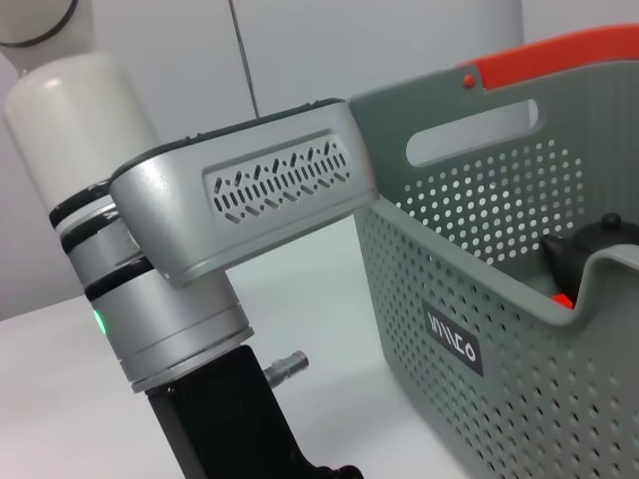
The z-distance from the camera to the bin at x=541, y=338 is 0.265m.
Of the two, the spot at x=598, y=163 and the spot at x=379, y=217, the farther is the spot at x=598, y=163.
Of the two, the spot at x=613, y=156 and the spot at x=145, y=174, the one nearest the camera is the spot at x=145, y=174.
Seen from the camera, the spot at x=247, y=380 lies at a depth of 0.272m.
The estimated distance from the bin at x=541, y=338 to the spot at x=379, y=217 is 0.146m.
From where the picture was taken, the spot at x=20, y=308 is about 0.781m away.
